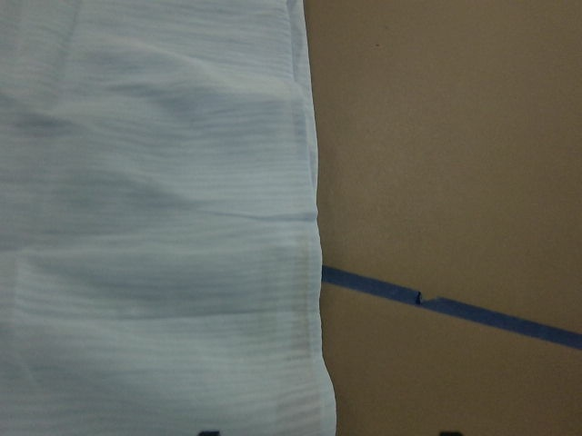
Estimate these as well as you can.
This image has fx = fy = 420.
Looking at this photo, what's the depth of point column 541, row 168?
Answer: Looks like 31.0cm.
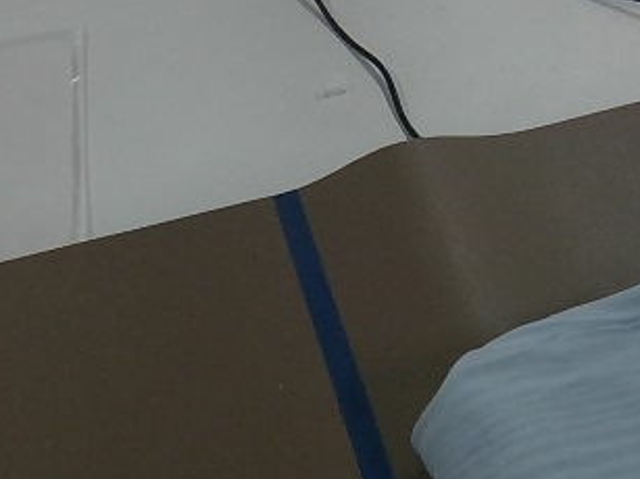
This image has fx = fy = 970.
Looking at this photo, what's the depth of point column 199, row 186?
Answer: Looks like 52.6cm.
